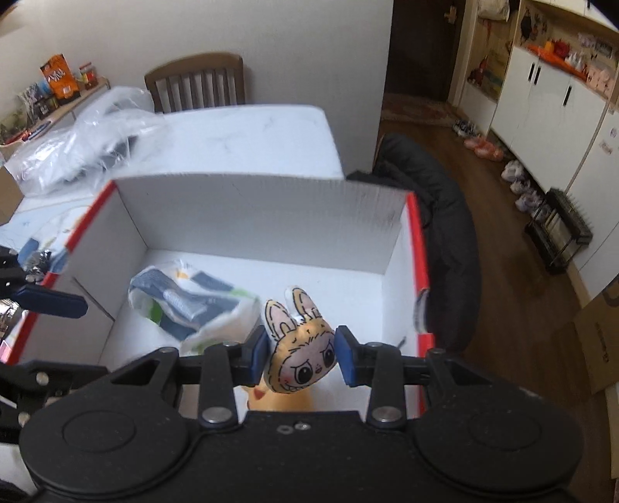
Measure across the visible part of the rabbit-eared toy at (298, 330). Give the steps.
Physical span ≈ 5.3 cm
Edge pixels: (298, 287), (299, 390)
Apparent span = √((299 - 298)² + (390 - 287)²) = 103 px
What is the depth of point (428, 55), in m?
2.045
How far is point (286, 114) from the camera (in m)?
0.528
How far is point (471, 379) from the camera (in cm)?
7.2
